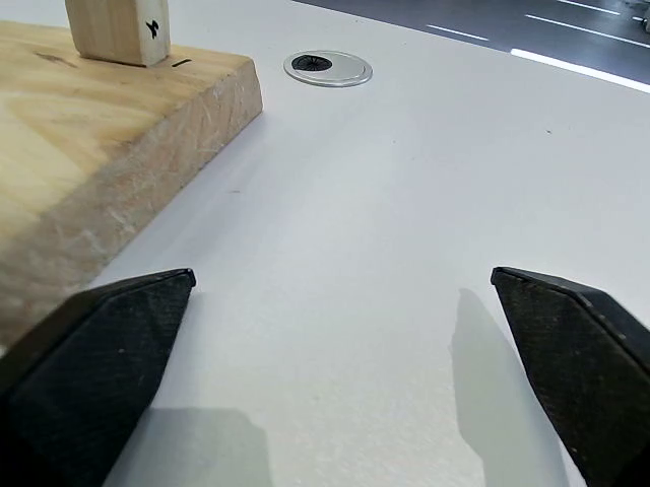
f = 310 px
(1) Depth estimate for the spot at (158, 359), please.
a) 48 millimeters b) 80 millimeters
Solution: b
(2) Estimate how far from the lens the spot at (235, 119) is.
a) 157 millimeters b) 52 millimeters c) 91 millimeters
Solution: a
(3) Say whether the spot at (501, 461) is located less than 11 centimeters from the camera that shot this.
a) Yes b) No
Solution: a
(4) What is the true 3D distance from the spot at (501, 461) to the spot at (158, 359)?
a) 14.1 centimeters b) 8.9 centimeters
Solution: b
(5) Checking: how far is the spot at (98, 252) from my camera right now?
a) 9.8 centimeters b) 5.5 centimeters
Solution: a
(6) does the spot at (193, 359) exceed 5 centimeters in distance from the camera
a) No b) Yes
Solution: b
